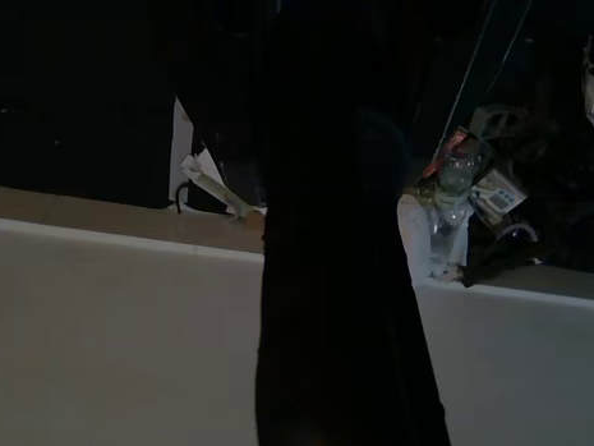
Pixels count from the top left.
Depth comparison of point (96,243) and point (208,100): the farther is point (96,243).
Measured point to point, point (203,260) and point (146,173) are 189 millimeters apart.
From the viewpoint of this photo, point (146,173) is 903 millimeters away.
From where the picture was taken, point (593,244) is about 962 millimeters away.
Measured from the camera, point (61,134) is 854 millimeters away.
The estimated depth of point (438,226) from the camera is 913 millimeters.
The camera sees point (203,260) at a depth of 882 millimeters.
Measured in 3D, the distance from point (96,243) to point (208,100) is 857 millimeters.
